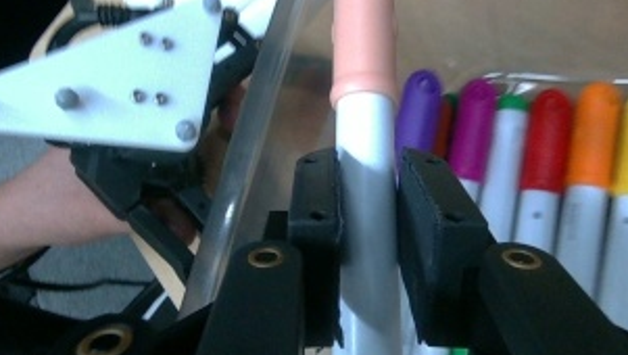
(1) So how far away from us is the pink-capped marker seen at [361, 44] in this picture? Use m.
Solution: Close to 0.111 m.
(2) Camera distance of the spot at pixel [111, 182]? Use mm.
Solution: About 187 mm from the camera.
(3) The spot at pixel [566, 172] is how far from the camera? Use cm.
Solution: The spot at pixel [566, 172] sits about 18.4 cm away.
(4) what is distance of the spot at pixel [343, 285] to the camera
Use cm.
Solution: Roughly 9.2 cm from the viewpoint.
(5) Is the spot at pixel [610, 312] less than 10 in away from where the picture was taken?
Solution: Yes
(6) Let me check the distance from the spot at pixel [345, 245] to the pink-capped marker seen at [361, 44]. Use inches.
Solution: About 2.0 in, straight-line.
